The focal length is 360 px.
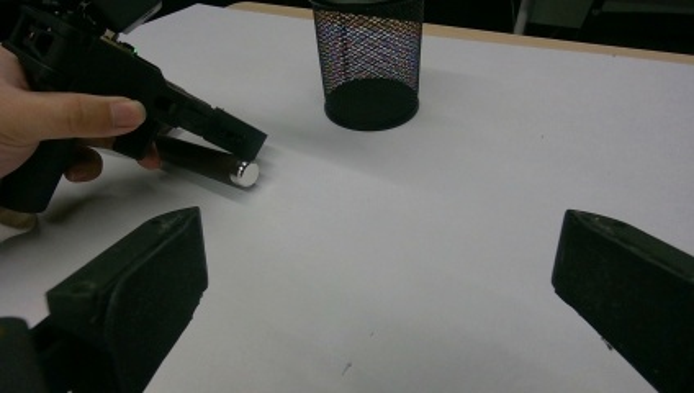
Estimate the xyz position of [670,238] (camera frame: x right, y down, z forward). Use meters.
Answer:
(0.178, 0.023, 0.194)

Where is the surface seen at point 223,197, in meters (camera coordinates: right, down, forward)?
(-0.084, 0.001, 0.244)

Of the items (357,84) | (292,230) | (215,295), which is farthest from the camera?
(357,84)

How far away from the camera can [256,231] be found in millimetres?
220

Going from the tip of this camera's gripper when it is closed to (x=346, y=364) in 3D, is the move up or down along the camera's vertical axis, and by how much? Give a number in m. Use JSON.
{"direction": "down", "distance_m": 0.069}

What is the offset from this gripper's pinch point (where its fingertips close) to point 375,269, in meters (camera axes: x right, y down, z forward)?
(0.007, 0.033, 0.082)

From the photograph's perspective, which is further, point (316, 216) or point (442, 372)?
point (316, 216)

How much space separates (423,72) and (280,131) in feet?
0.527

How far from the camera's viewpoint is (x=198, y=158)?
249mm

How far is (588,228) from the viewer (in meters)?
0.076

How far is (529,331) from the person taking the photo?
0.537 ft

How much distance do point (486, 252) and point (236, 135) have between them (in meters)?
0.175

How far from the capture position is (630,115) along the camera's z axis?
278mm

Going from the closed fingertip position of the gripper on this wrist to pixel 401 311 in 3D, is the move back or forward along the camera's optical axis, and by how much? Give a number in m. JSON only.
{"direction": "forward", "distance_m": 0.063}

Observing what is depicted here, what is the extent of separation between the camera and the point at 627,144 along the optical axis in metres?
0.253

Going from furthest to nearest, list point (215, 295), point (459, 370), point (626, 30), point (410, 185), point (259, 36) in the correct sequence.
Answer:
point (626, 30) → point (259, 36) → point (410, 185) → point (215, 295) → point (459, 370)

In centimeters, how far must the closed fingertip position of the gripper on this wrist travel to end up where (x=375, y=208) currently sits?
11.4

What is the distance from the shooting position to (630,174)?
23.2cm

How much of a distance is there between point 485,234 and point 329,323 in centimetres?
10.2

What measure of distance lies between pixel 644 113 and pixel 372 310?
0.272 meters

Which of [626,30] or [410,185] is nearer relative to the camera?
[410,185]

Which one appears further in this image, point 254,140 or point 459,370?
point 254,140

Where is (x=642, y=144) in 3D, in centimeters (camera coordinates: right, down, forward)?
(21.2, -3.6, 25.2)

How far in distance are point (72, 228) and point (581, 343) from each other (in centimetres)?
29.8

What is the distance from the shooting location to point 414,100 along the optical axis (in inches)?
11.61

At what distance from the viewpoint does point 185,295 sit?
0.078 meters

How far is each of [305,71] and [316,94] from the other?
0.055m
